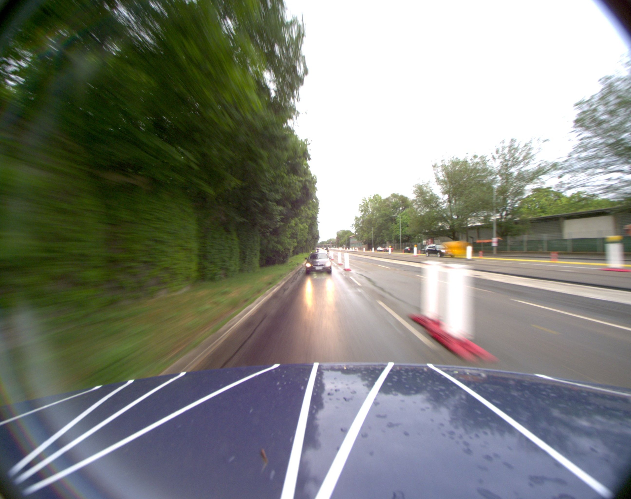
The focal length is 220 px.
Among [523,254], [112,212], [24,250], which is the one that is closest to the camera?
[24,250]

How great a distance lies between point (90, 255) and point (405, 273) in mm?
15149

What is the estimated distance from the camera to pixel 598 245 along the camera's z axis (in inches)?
840

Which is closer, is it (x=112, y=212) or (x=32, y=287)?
(x=32, y=287)

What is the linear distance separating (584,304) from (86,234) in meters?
12.9

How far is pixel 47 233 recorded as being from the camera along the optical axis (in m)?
3.94

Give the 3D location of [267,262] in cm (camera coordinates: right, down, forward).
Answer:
(-562, 119, 2517)

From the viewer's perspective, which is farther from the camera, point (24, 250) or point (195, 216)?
point (195, 216)

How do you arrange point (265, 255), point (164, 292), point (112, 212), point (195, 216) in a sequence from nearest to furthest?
point (112, 212)
point (164, 292)
point (195, 216)
point (265, 255)

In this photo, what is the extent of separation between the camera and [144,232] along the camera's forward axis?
22.6ft

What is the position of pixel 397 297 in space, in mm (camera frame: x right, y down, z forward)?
(2864, 1614, 7900)

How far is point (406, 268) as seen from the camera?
1791cm

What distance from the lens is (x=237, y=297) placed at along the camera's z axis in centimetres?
757

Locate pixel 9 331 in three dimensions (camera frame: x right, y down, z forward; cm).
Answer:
(-481, 124, 347)

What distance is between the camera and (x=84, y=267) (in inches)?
188

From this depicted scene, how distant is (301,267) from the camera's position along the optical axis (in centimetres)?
2083

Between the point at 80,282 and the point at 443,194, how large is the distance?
46000mm

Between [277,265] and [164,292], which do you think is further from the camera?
[277,265]

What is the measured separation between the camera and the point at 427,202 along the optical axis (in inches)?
1760

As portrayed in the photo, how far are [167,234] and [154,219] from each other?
0.64 meters

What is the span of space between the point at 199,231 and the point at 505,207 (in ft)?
137

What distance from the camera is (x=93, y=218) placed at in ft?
18.7

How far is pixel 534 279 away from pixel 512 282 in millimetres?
1098
